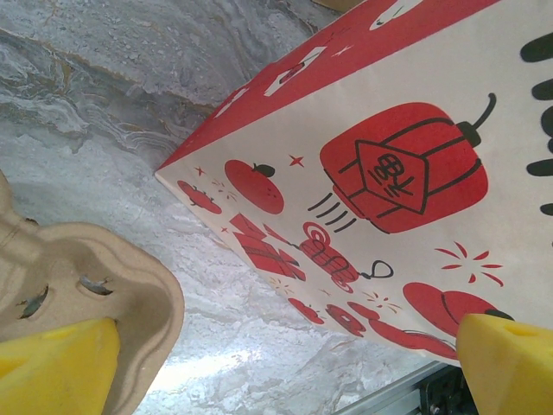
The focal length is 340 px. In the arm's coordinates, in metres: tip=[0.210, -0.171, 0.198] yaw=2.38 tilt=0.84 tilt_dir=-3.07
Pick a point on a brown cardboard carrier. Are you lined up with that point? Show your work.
Brown cardboard carrier: pixel (48, 263)
Spot straight below the gripper: (145, 291)
Offset right in the image ≈ -0.051 m
Offset up in the image ≈ 0.017 m
Image right, in the arm's axes = (cos(yaw), sin(yaw)) = (cos(2.38), sin(2.38)) = (-0.724, 0.690)
Image up, in the arm's axes = (-sin(yaw), cos(yaw)) = (-0.690, -0.724)
Move = offset right · image right + offset up · image up = -0.051 · (-0.724, 0.690) + 0.017 · (-0.690, -0.724) = (0.025, -0.047) m
Goal = tip + move = (0.210, -0.171) + (0.025, -0.047) = (0.235, -0.218) m
Distance to move = √(0.025² + (-0.047)²) = 0.053 m
Lined up (within 0.02 m)? 0.053 ≥ 0.02, so no
